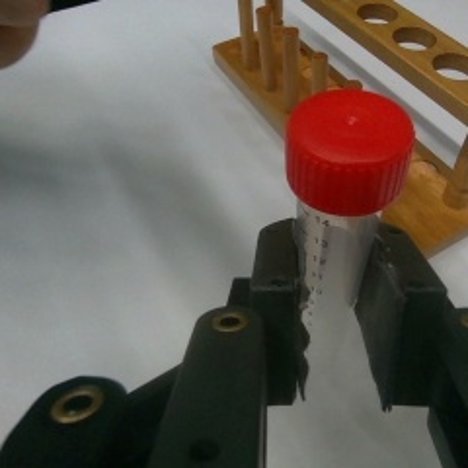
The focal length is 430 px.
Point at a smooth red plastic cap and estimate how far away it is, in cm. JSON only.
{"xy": [350, 131], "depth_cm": 5.7}
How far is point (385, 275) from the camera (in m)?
0.080
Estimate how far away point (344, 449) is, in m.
0.183
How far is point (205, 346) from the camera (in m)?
0.065
